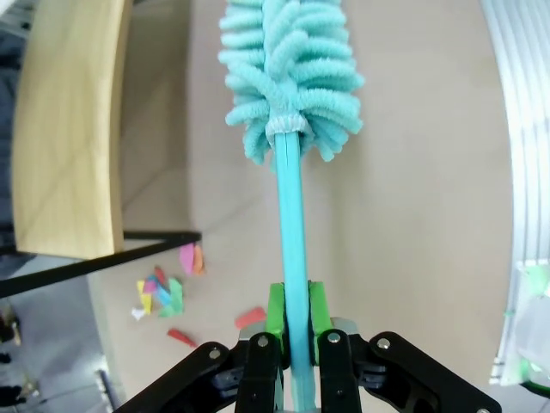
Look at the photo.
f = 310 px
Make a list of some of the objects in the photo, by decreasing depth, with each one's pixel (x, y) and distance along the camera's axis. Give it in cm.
1. colored paper scrap: [137, 313]; 43.9 cm
2. colored paper scrap: [145, 298]; 43.2 cm
3. colored paper scrap: [150, 286]; 42.7 cm
4. colored paper scrap: [174, 333]; 42.3 cm
5. colored paper scrap: [160, 274]; 42.2 cm
6. colored paper scrap: [168, 311]; 42.2 cm
7. colored paper scrap: [161, 294]; 42.1 cm
8. colored paper scrap: [176, 288]; 41.5 cm
9. colored paper scrap: [186, 252]; 40.5 cm
10. colored paper scrap: [198, 262]; 40.3 cm
11. colored paper scrap: [258, 314]; 38.5 cm
12. wooden board: [66, 195]; 25.9 cm

